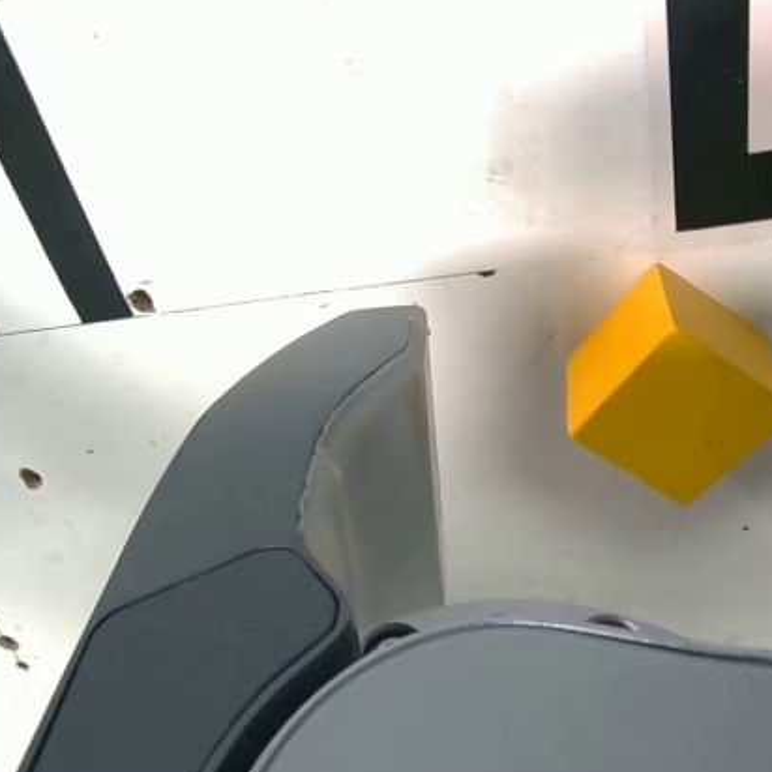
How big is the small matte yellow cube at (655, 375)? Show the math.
Actual size ≈ 5.2 cm
Edge pixels: (600, 326), (746, 456)
Apparent size = √((746 − 600)² + (456 − 326)²) = 195 px
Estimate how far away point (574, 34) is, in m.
0.17
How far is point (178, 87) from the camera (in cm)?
19.6
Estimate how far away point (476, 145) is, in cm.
19.2
